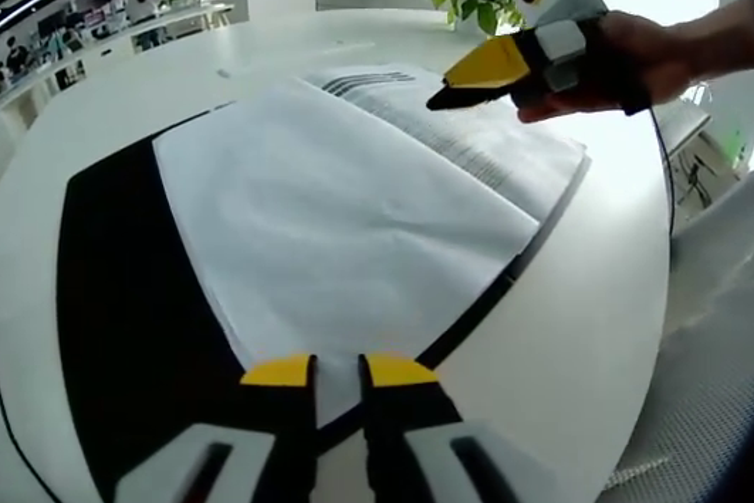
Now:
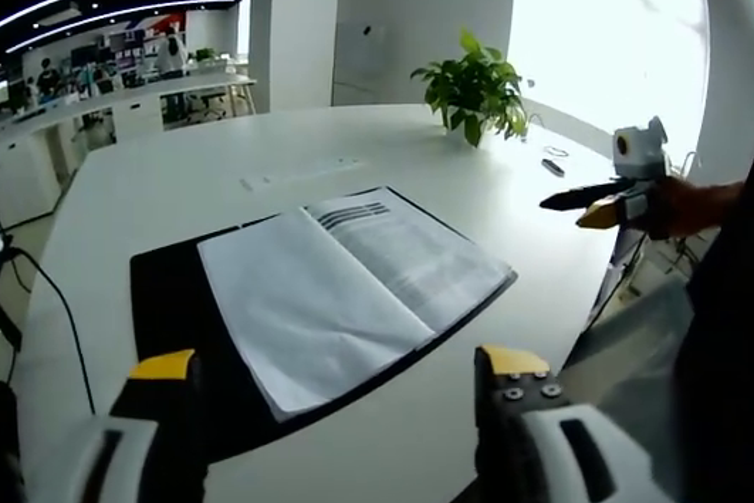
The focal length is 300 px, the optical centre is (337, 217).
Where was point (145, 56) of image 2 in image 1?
[116, 11]
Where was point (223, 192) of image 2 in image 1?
[193, 84]
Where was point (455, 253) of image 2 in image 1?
[513, 123]
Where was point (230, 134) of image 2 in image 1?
[208, 38]
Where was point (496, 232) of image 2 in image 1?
hidden
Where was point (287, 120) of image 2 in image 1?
[270, 22]
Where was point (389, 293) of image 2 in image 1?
[453, 165]
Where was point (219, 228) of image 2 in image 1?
[185, 117]
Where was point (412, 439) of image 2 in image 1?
[546, 416]
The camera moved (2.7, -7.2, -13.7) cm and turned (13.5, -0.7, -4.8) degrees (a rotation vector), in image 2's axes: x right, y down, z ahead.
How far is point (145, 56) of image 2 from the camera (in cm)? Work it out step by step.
In image 1: (116, 11)
Lens distortion: too large to triangulate
Estimated depth ≈ 352.3 cm
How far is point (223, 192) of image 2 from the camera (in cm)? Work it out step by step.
In image 1: (193, 84)
Lens distortion: too large to triangulate
Estimated depth ≈ 55.2 cm
